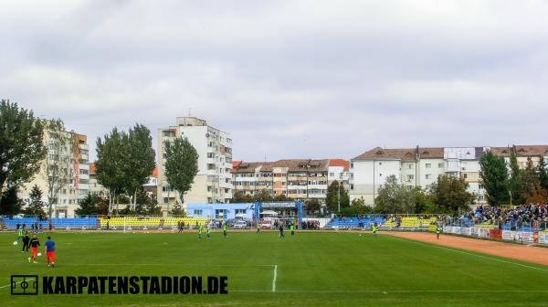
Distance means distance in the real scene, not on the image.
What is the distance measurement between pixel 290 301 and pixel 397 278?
878 centimetres

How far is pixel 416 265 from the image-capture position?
112 feet

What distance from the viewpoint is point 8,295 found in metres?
21.4

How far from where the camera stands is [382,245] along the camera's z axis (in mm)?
54719

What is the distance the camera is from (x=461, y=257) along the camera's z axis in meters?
40.7

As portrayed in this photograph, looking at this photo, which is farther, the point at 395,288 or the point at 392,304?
the point at 395,288

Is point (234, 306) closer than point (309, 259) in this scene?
Yes

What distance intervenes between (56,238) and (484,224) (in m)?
52.9

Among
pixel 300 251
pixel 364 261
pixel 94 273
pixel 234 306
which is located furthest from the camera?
pixel 300 251

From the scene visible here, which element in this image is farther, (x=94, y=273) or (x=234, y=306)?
(x=94, y=273)

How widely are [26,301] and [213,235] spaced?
58778mm

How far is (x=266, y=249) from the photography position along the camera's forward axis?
47500 millimetres

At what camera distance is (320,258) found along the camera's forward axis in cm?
3909

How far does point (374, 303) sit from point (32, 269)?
19.5 metres

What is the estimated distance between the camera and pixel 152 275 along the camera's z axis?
28469 mm

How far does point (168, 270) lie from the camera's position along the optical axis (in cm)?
3070

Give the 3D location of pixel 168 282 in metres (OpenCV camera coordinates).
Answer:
(-4.49, 5.50, 25.78)

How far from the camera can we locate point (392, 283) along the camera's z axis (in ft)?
83.0

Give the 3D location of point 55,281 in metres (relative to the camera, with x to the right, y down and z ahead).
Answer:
(-9.40, 5.51, 26.02)

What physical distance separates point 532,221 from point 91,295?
169 ft

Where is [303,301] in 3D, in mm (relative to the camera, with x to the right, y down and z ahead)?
(998, 4957, 20344)

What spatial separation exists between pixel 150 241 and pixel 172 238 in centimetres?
910

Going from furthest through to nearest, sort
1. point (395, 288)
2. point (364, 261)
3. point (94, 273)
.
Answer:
point (364, 261) → point (94, 273) → point (395, 288)
